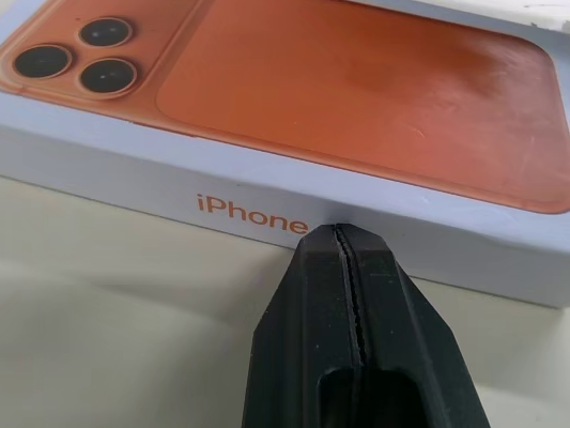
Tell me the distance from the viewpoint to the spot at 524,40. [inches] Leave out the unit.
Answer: 5.3
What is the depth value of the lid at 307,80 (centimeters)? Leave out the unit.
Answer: 11.1
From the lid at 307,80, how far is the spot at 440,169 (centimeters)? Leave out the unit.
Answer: 4.2
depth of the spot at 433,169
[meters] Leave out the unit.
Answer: 0.097
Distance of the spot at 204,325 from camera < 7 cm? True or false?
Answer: False
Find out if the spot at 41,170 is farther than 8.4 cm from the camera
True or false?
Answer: True
